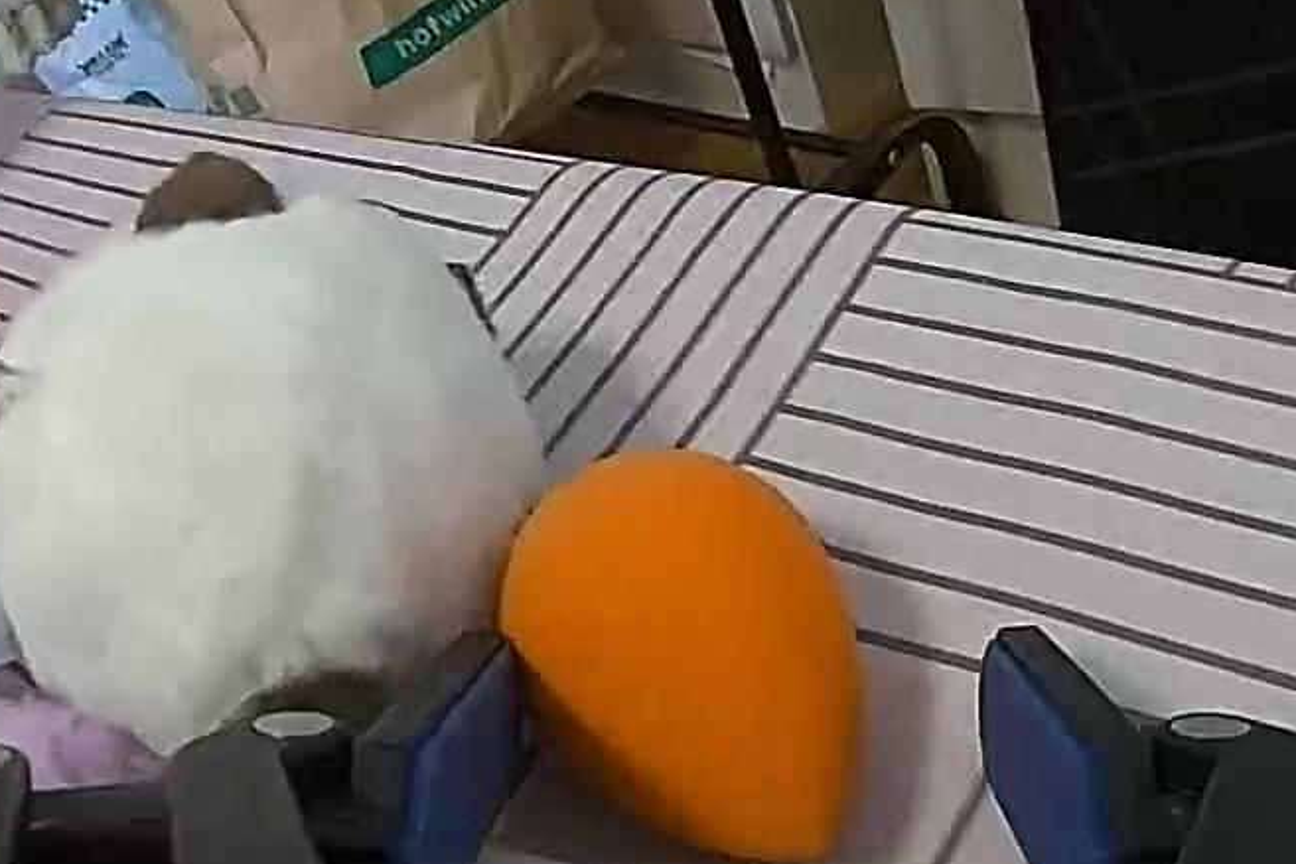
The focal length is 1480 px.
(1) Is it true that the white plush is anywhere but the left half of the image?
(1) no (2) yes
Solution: 1
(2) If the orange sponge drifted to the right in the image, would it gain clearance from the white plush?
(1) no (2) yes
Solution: 2
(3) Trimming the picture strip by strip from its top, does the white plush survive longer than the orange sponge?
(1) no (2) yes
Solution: 1
